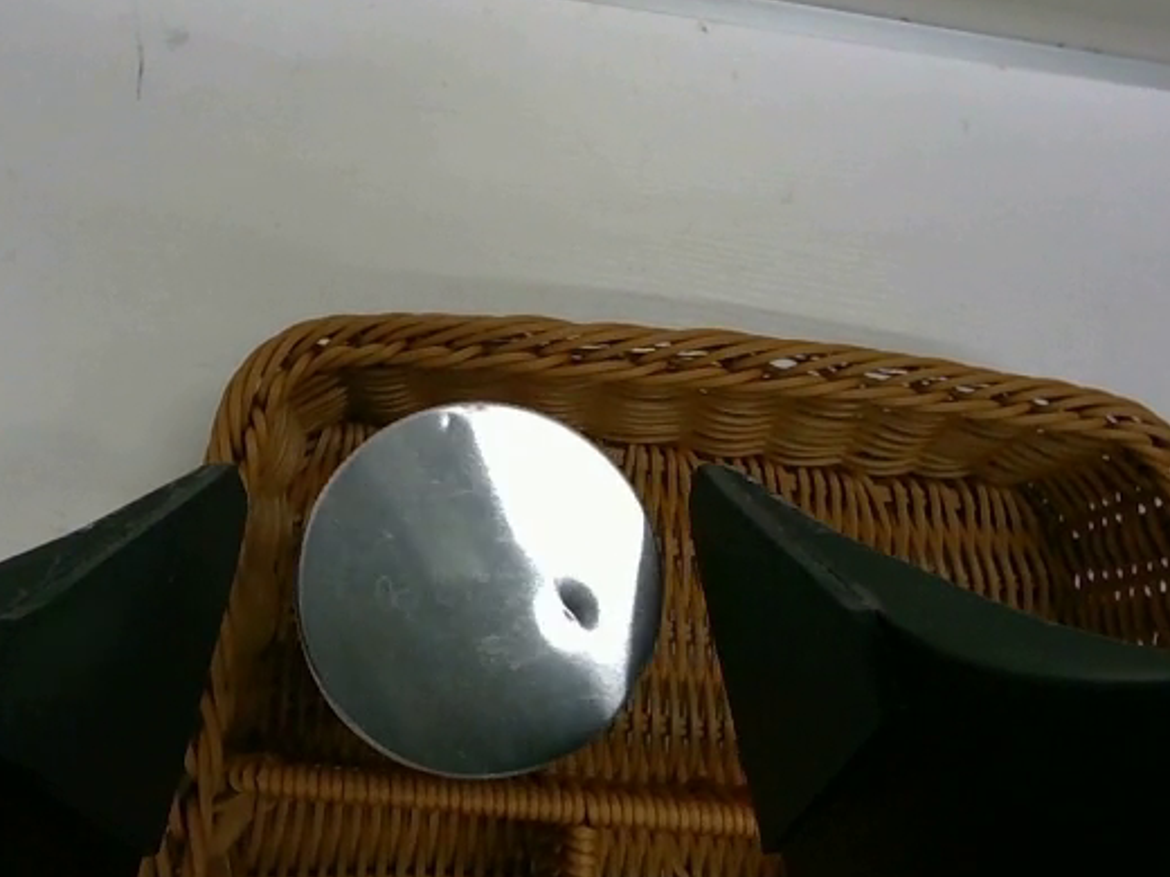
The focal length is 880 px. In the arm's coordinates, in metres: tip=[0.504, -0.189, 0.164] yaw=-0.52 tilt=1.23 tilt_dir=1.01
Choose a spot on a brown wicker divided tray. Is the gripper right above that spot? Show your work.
Brown wicker divided tray: at (1051, 498)
Where the gripper would land: (464, 485)
Error right in the picture ≈ 0.212 m
Error up in the picture ≈ 0.030 m
Picture right, in the arm's axes = (cos(yaw), sin(yaw)) = (cos(-0.52), sin(-0.52)) = (0.868, -0.497)
Picture up, in the arm's axes = (-sin(yaw), cos(yaw)) = (0.497, 0.868)
Move = error right × picture right + error up × picture up = 0.212 × (0.868, -0.497) + 0.030 × (0.497, 0.868) = (0.199, -0.079) m
New position = tip + move = (0.504, -0.189) + (0.199, -0.079) = (0.703, -0.268) m
Length of the move = √(0.199² + (-0.079)²) = 0.214 m
Lined up (within 0.02 m)? 0.214 ≥ 0.02, so no
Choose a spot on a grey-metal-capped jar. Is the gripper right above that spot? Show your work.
Grey-metal-capped jar: at (480, 579)
Where the gripper would land: (464, 485)
Error right in the picture ≈ 0.002 m
Error up in the picture ≈ -0.016 m
Picture right, in the arm's axes = (cos(yaw), sin(yaw)) = (cos(-0.52), sin(-0.52)) = (0.868, -0.497)
Picture up, in the arm's axes = (-sin(yaw), cos(yaw)) = (0.497, 0.868)
Move = error right × picture right + error up × picture up = 0.002 × (0.868, -0.497) + (-0.016) × (0.497, 0.868) = (-0.006, -0.015) m
New position = tip + move = (0.504, -0.189) + (-0.006, -0.015) = (0.498, -0.204) m
Length of the move = √((-0.006)² + (-0.015)²) = 0.016 m
Lined up (within 0.02 m)? 0.016 < 0.02, so yes
